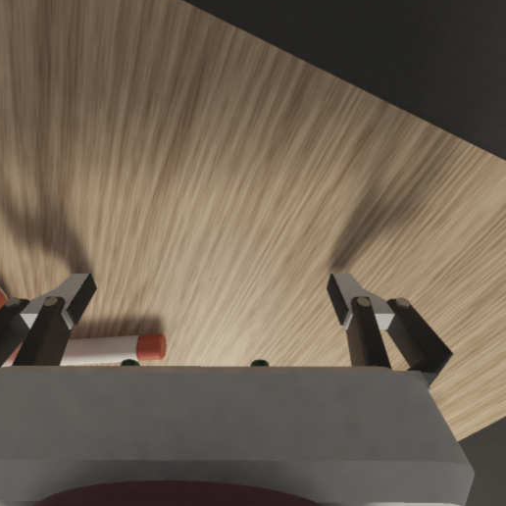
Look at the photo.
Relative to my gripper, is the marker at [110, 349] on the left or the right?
The marker at [110, 349]? left.

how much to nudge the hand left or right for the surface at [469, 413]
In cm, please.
Looks like 19.1 centimetres right.

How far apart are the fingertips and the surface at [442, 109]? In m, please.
0.105 metres.

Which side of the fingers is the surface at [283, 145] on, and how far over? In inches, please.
Should be 1.1 inches right.

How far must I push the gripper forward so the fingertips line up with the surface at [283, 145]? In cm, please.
Around 0.6 centimetres to go.

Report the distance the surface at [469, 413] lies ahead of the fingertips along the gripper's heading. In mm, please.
Roughly 5 millimetres.

